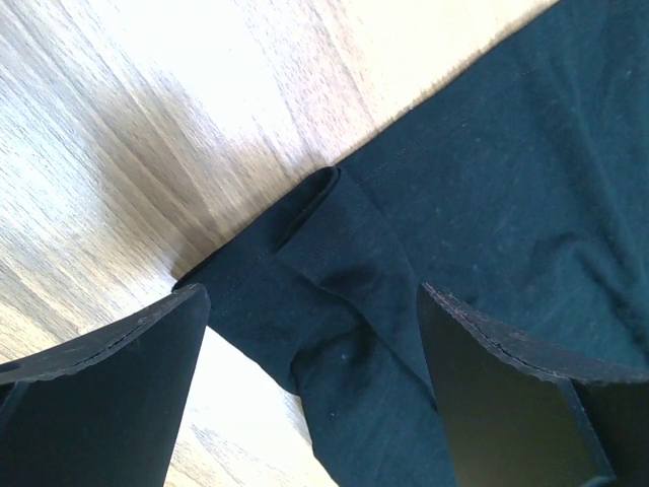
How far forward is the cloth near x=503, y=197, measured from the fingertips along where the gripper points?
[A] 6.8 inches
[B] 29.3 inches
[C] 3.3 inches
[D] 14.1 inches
[C]
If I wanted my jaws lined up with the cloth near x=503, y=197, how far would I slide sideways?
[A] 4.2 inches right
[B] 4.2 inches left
[A]
